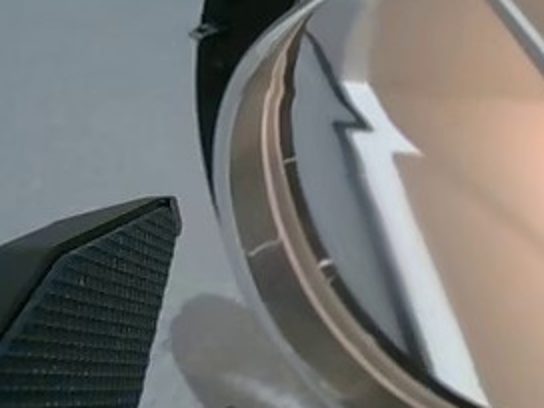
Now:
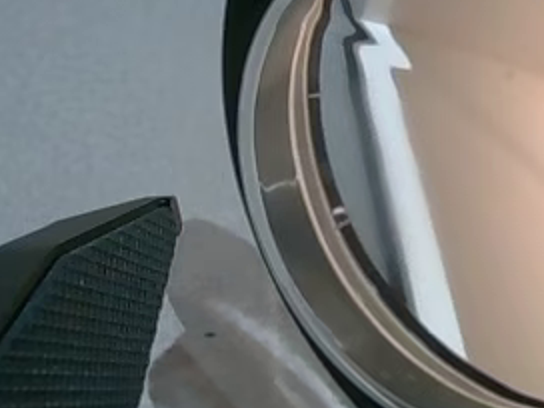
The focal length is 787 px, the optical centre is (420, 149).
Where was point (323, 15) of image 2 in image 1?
[287, 83]
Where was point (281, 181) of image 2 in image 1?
[264, 242]
